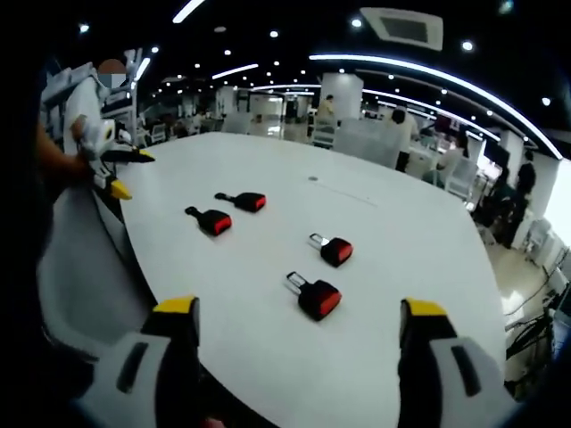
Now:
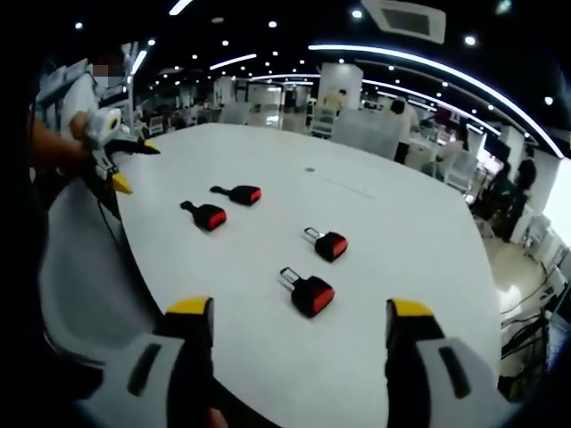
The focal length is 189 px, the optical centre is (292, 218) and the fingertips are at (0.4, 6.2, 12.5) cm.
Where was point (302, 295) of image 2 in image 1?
[309, 299]
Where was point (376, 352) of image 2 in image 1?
[385, 354]
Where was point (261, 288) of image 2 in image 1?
[267, 292]
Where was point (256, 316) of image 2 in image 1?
[262, 319]
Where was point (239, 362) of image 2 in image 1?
[243, 365]
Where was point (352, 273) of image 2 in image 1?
[358, 277]
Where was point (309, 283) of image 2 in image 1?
[315, 287]
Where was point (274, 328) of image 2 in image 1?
[281, 331]
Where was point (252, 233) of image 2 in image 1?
[257, 238]
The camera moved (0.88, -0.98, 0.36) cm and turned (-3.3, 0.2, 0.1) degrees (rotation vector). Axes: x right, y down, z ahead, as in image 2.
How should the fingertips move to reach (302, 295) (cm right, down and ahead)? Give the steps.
Match in image 1: (309, 299)
Lens distortion: too large to triangulate
Estimated depth ≈ 24.1 cm
Right of the camera ≈ 1.3 cm
Down from the camera ≈ 10.5 cm
Offset = (right, down, depth) - fingertips = (1.3, 10.5, 24.1) - (0.4, 6.2, 12.5) = (0.9, 4.3, 11.6) cm
Between the fingers? no
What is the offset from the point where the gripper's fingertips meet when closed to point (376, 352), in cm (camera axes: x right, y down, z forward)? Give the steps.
Match in image 1: (385, 354)
Lens distortion: too large to triangulate
Estimated depth ≈ 18.7 cm
Right of the camera ≈ 11.2 cm
Down from the camera ≈ 18.1 cm
Offset = (right, down, depth) - fingertips = (11.2, 18.1, 18.7) - (0.4, 6.2, 12.5) = (10.8, 11.9, 6.2) cm
Between the fingers? no
